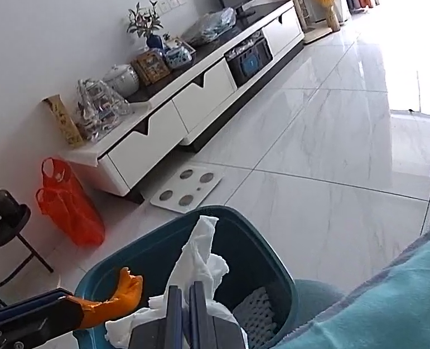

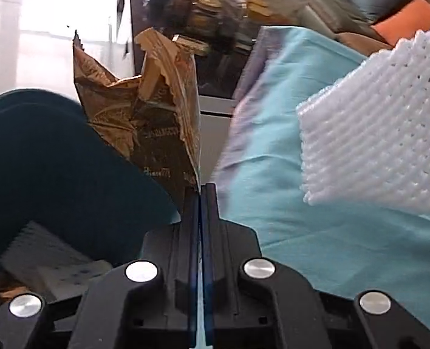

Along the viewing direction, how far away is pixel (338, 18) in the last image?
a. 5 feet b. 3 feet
a
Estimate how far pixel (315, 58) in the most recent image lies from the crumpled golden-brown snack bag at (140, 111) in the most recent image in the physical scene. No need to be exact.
1 foot
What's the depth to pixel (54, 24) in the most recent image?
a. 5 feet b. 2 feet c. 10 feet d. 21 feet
a
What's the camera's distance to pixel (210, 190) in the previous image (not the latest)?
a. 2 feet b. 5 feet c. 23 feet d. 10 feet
b
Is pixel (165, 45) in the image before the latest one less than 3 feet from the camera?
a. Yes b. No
b
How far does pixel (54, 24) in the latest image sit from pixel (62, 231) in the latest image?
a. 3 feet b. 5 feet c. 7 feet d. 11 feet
b
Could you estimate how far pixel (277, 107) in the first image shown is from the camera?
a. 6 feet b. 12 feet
a
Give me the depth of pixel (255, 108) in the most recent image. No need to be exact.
1 foot
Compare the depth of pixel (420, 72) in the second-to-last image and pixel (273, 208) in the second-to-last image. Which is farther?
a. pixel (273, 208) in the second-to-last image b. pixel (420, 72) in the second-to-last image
b
